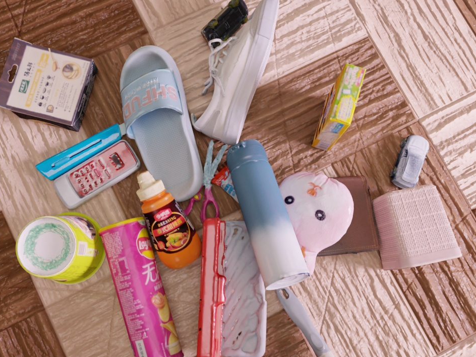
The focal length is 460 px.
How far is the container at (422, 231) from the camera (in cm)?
69.4
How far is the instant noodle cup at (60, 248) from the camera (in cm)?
65.5
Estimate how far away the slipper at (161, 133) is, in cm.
70.1
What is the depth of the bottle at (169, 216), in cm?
67.9
